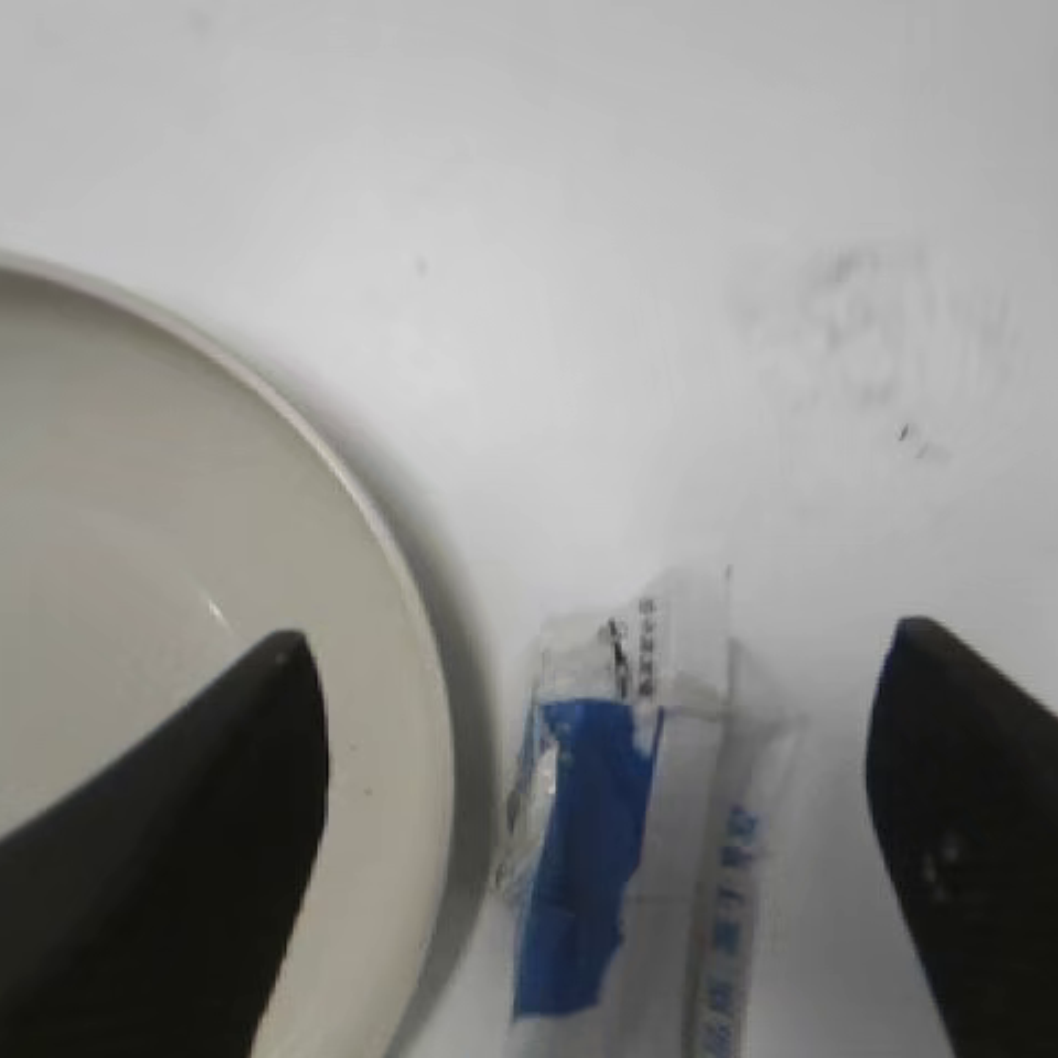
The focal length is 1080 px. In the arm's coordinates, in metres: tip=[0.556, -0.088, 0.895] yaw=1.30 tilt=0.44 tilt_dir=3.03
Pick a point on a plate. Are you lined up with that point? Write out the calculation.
Plate: at (128, 512)
Where the gripper would land: (629, 627)
Error right in the picture ≈ -0.100 m
Error up in the picture ≈ 0.022 m
Picture right, in the arm's axes = (cos(yaw), sin(yaw)) = (cos(1.30), sin(1.30)) = (0.267, 0.964)
Picture up, in the arm's axes = (-sin(yaw), cos(yaw)) = (-0.964, 0.267)
Move = error right × picture right + error up × picture up = -0.100 × (0.267, 0.964) + 0.022 × (-0.964, 0.267) = (-0.048, -0.091) m
Target = tip + move = (0.556, -0.088) + (-0.048, -0.091) = (0.508, -0.179) m
Length of the move = √((-0.048)² + (-0.091)²) = 0.103 m
Lined up (within 0.02 m)? 0.103 ≥ 0.02, so no
